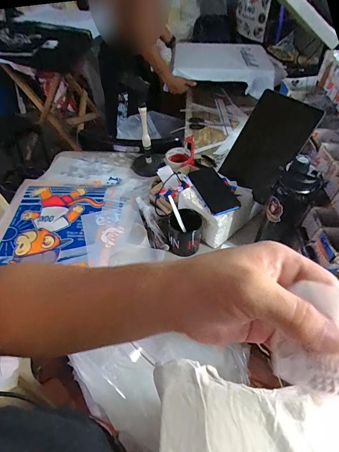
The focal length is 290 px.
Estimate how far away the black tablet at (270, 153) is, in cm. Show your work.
Edge pixels: (296, 99), (242, 187)
Physical size: about 26.0 cm
Apparent size = sqrt((296 - 242)^2 + (187 - 99)^2) = 103 px
Depth = focal length * physical size / apparent size = 290 * 26.0 / 103 = 73.2 cm
